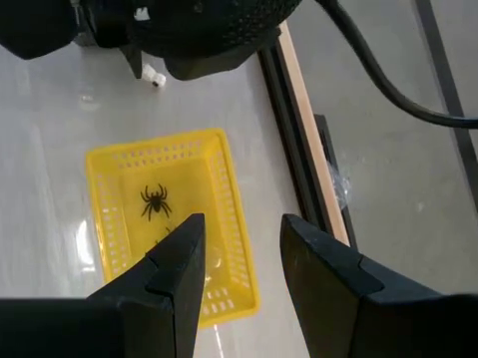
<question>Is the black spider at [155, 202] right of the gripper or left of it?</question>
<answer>left</answer>
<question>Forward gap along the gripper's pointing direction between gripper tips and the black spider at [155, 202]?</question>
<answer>around 18.0 centimetres</answer>
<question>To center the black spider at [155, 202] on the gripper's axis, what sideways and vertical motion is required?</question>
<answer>left: 7.1 centimetres and down: 7.2 centimetres</answer>
